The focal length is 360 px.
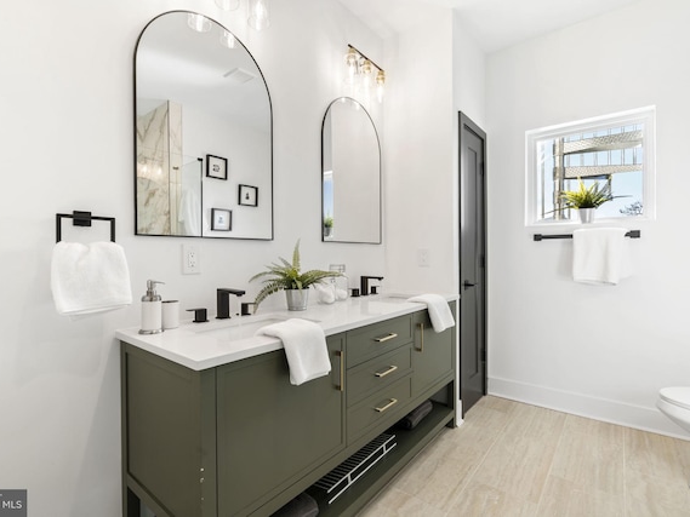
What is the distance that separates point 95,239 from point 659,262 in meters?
3.07

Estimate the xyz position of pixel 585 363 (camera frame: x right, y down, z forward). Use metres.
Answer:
(1.69, 0.75, 2.64)

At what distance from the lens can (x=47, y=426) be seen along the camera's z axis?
3.74ft

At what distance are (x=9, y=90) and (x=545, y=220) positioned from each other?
3113mm

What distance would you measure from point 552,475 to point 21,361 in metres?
2.35

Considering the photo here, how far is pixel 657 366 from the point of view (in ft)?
7.86

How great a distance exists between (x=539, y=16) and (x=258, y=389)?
300cm

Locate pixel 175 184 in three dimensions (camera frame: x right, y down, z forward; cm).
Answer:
(-69, -30, 145)

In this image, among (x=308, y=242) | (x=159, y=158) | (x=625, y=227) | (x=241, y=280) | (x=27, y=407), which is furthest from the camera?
(x=625, y=227)

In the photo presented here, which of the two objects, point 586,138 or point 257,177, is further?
point 586,138

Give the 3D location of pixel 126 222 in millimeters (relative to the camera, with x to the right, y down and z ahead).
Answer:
(-813, -135, 1318)

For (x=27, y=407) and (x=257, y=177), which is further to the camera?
(x=257, y=177)

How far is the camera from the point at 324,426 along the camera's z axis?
4.42ft

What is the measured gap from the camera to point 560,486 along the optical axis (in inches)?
71.2

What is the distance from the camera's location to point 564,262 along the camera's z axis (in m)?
2.69

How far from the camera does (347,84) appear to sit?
2409 millimetres

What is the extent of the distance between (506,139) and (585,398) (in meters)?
1.99

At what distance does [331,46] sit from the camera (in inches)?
89.7

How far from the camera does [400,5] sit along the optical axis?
2425 millimetres

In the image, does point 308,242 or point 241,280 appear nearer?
point 241,280

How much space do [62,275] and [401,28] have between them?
2679 mm

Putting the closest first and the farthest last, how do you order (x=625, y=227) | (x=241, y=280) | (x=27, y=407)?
(x=27, y=407) < (x=241, y=280) < (x=625, y=227)

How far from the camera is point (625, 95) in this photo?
248 cm
